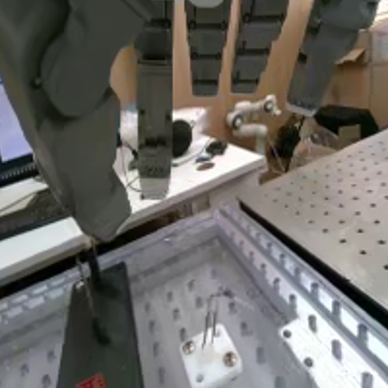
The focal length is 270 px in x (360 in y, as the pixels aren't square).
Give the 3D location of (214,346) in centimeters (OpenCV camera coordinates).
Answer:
(1.6, 9.2, 21.4)

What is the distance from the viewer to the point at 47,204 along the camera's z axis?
0.86 m

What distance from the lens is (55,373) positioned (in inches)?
9.45

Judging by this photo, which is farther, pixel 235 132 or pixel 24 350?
pixel 235 132

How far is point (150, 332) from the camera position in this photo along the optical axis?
0.25 m

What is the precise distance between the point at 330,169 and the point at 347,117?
2017 millimetres

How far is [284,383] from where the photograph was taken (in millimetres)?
186

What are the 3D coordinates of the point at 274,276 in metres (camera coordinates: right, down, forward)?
(0.082, 0.063, 0.273)

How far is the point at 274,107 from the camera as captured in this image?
270.2 centimetres

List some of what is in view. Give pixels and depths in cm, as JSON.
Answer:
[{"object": "white block", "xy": [202, 373], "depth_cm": 19.8}, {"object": "paper clip", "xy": [208, 322], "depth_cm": 24.5}, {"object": "black strip", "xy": [126, 344], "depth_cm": 23.8}]

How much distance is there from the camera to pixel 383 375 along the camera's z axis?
17.6 centimetres

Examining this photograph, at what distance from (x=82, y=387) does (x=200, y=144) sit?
3.027 ft

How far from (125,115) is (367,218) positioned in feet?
3.08

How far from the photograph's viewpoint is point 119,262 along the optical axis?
1.152 ft

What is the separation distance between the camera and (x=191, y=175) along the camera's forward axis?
809mm

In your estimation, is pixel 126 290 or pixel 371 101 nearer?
pixel 126 290

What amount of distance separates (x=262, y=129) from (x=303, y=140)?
0.40 m

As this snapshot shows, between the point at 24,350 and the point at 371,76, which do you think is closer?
the point at 24,350
